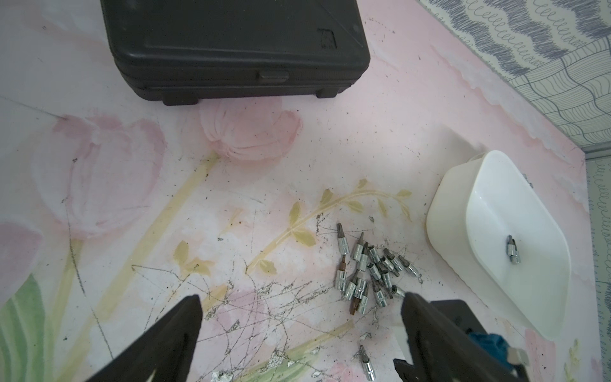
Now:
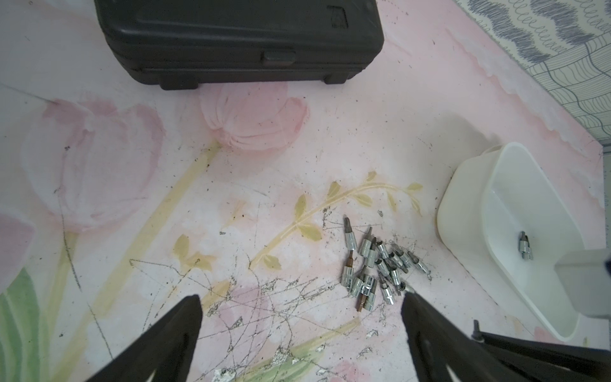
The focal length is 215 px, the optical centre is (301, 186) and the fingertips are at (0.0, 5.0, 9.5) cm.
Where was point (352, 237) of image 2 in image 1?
[345, 242]
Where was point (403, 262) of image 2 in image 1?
[394, 266]
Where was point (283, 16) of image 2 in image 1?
[276, 39]
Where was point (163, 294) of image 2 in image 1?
[163, 299]
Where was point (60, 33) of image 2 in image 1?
[70, 54]
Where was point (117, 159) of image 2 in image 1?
[121, 170]
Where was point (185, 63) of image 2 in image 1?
[186, 82]
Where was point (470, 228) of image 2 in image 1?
[457, 233]
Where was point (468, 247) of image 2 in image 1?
[456, 251]
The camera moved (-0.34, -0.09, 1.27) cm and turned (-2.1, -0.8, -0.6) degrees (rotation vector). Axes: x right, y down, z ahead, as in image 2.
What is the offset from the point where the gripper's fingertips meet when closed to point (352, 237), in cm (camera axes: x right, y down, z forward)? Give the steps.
Match in image 1: (345, 242)
Lens distortion: small
With the camera's turn undone = (345, 242) rotated by (2.1, 0.8, 0.6) degrees = (347, 234)
Parallax in x = 347 - 352 = -5 px, too small to triangulate
Depth ≈ 23.7 cm
Right of the camera ≈ 5.6 cm
Down from the camera ≈ 5.3 cm
From the fingertips = (right, down, depth) - fingertips = (5.6, 5.3, 23.7) - (0.0, 5.0, 9.5) = (5.6, 0.3, 14.2) cm
Would the fingertips close on that exact spot? no
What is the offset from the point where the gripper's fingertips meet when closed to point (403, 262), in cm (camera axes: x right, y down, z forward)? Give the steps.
Match in image 1: (394, 266)
Lens distortion: small
With the camera's turn undone = (394, 266) rotated by (2.1, 0.8, 0.6) degrees = (396, 259)
Parallax in x = 396 - 403 = -7 px, too small to triangulate
Depth ≈ 26.5 cm
Right of the camera ≈ 12.6 cm
Down from the camera ≈ 8.8 cm
From the fingertips = (right, down, depth) - fingertips = (12.6, 8.8, 26.5) - (0.0, 5.0, 9.5) = (12.6, 3.8, 17.0) cm
Would the fingertips close on that exact spot? no
